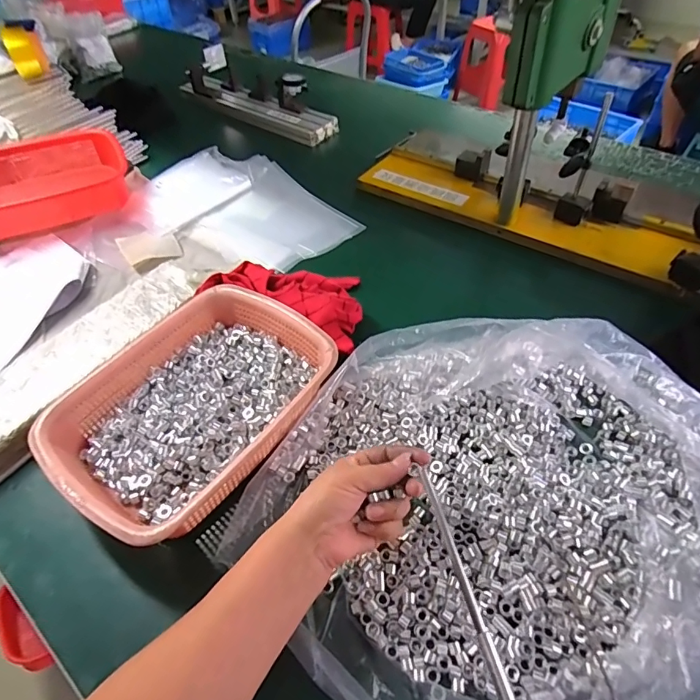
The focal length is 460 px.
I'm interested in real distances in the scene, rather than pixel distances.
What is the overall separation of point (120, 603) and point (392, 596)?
0.250 meters

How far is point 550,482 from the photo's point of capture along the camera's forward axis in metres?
0.466

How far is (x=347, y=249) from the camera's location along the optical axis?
102.0 cm

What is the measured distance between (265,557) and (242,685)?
89 mm

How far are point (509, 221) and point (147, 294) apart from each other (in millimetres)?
571

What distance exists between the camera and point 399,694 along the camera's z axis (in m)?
0.373

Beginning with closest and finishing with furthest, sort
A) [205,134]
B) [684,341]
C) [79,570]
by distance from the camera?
[79,570] → [684,341] → [205,134]

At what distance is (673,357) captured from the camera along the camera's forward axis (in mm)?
550

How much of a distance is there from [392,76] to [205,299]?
7.648 ft

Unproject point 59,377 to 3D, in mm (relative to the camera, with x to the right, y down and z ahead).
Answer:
(-357, 34, 568)

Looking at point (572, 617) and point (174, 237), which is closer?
point (572, 617)

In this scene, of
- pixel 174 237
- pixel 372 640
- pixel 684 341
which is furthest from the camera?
pixel 174 237

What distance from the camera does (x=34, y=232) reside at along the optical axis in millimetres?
816

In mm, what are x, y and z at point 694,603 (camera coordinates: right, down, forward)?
(275, 202, 368)

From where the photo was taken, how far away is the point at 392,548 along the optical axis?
0.439 metres

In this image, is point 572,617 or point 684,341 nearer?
point 572,617

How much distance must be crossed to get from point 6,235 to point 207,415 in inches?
22.83

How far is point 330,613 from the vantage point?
415 mm

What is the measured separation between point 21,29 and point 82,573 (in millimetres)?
1101

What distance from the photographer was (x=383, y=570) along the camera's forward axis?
43.0 centimetres

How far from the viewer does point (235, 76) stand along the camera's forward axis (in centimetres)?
115.4

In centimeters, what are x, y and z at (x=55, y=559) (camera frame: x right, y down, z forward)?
(-29.0, 20.7, 45.5)

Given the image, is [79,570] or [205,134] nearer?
[79,570]
